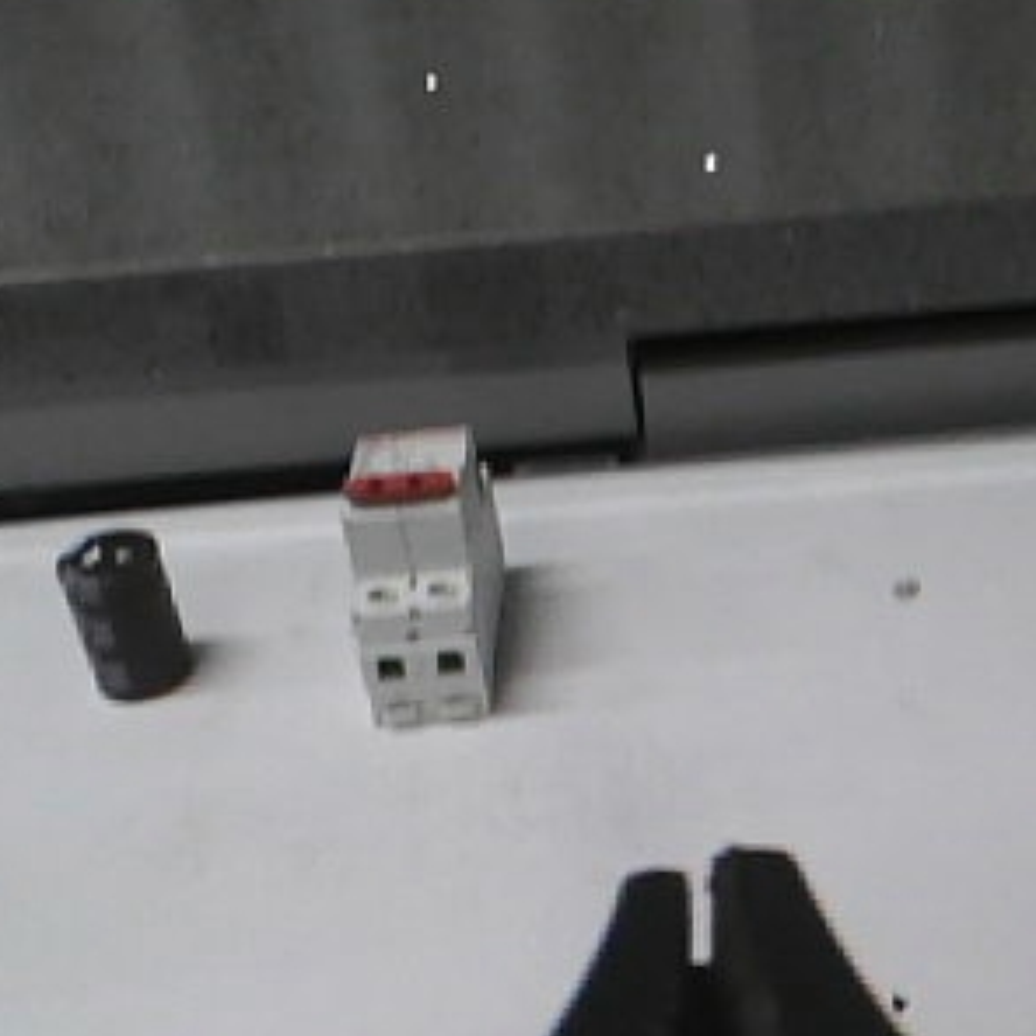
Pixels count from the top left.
Q1. Compute the real length of the black cylinder.
A1. It measures roughly 2.0 in.

Q2. Looking at this photo, what's the depth of the black cylinder?
A2. I'd say 20.3 in.

